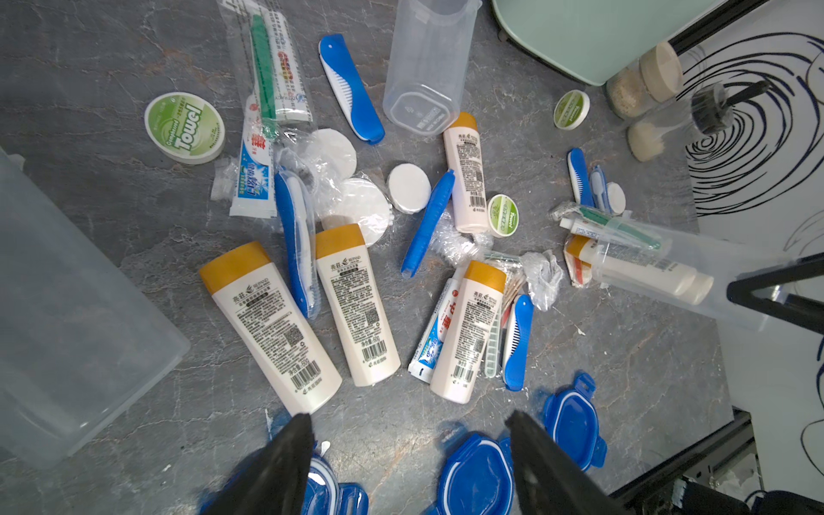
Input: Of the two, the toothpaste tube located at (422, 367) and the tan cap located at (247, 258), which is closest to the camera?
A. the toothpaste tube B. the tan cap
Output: B
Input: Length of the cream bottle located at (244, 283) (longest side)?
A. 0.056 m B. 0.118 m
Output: B
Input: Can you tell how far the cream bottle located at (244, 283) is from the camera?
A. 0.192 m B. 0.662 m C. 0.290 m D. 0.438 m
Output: A
